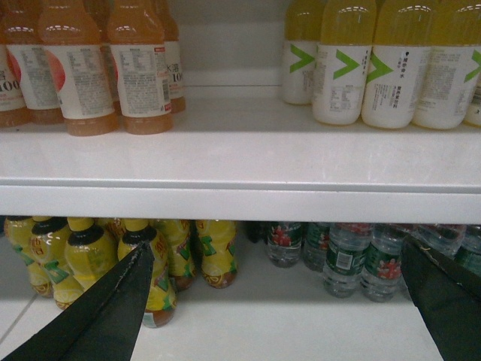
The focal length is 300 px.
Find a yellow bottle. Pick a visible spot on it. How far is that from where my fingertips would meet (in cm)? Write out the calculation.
Where the fingertips would meet: at (272, 254), depth ≈ 10.0 cm
Yellow bottle: at (348, 19), depth ≈ 35.3 cm
Forward = object depth − fingertip depth = 35.3 − 10.0 = 25.3 cm
Right of the fingertips ≈ 11.2 cm
Down from the fingertips ≈ -22.2 cm
Distance = √(forward² + right² + down²) = √(25.3² + 11.2² + (-22.2)²) = 35.5 cm
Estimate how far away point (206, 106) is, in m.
0.513
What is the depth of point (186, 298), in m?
0.530
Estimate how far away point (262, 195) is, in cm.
27.7
